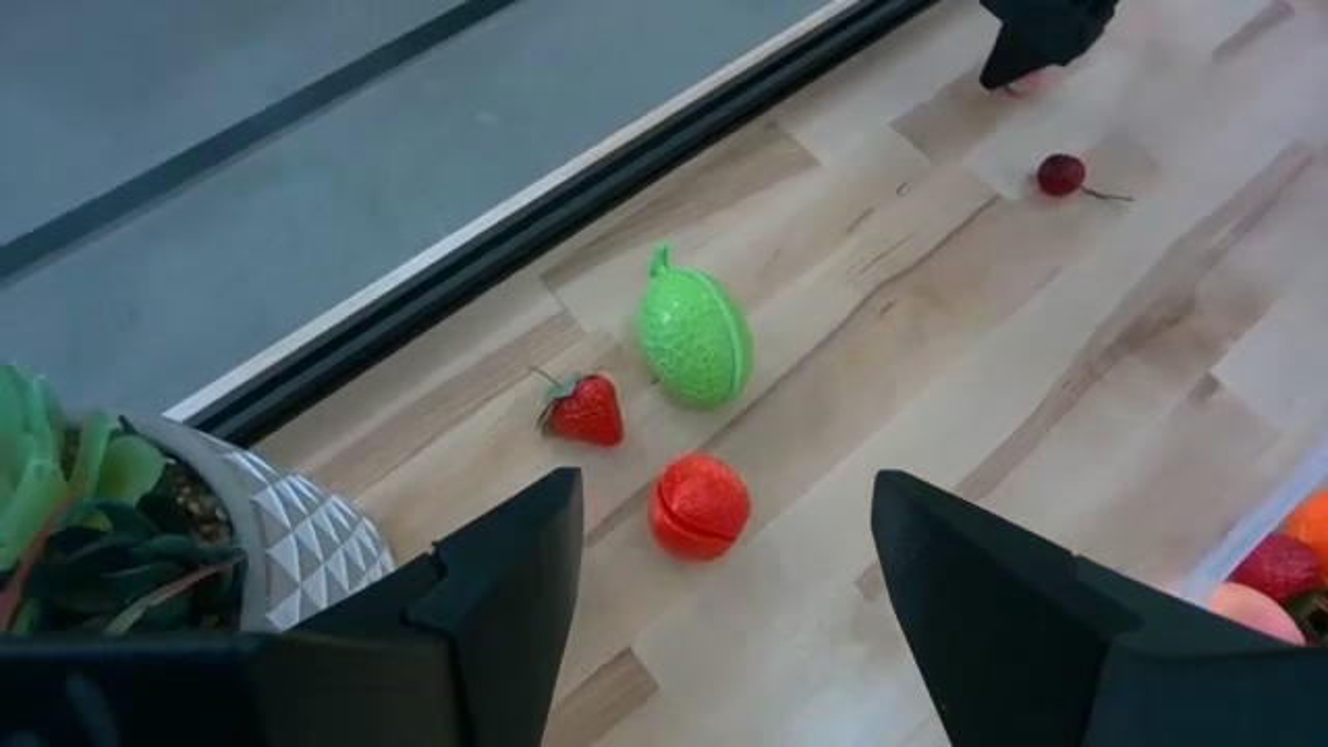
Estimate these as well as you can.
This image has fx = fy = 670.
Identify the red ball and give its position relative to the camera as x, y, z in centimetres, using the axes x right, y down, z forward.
(1.3, 5.2, 27.8)
